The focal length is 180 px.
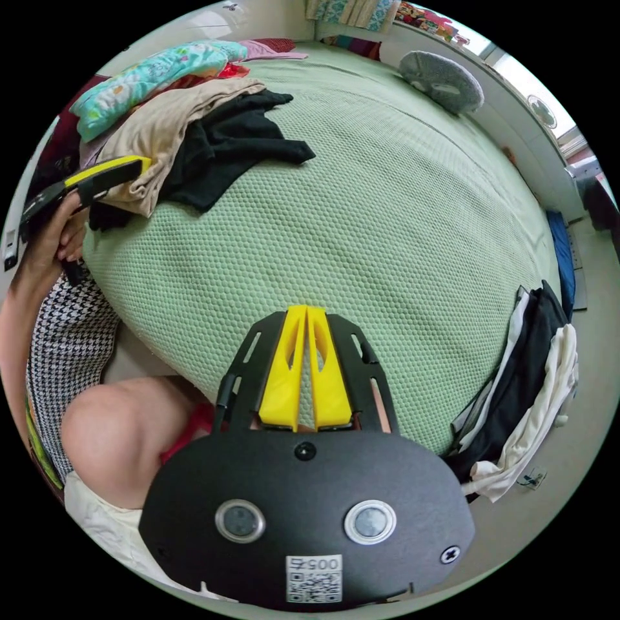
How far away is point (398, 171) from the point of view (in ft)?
0.679

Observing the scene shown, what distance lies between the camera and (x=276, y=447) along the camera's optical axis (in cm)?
4.5

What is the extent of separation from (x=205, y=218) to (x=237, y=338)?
150 mm

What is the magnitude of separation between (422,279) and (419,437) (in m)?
0.210

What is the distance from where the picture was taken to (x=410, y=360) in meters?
0.192

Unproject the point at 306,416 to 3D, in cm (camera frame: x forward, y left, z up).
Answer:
(17.9, 0.6, -11.3)

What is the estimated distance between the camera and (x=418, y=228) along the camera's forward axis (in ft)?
0.674

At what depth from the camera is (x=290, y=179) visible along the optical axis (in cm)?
18.4

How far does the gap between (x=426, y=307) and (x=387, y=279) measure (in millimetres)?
63

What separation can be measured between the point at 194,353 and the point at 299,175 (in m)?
0.249

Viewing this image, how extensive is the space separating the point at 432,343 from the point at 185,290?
30.8cm

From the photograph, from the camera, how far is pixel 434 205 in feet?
0.694

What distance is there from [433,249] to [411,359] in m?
0.150

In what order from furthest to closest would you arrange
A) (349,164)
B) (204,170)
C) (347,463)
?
(349,164), (204,170), (347,463)

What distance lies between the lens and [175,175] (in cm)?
15.9

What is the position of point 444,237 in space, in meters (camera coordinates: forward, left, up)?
(0.208, -0.193, 0.112)

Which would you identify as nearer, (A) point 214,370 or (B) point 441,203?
(A) point 214,370

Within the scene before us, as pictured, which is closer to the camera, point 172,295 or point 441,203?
point 172,295

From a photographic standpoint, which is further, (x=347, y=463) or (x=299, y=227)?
(x=299, y=227)

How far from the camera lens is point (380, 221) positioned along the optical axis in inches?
7.87

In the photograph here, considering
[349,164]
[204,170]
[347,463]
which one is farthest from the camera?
[349,164]

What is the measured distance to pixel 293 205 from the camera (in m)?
0.187

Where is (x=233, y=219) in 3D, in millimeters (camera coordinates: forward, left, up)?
(181, 91, 110)
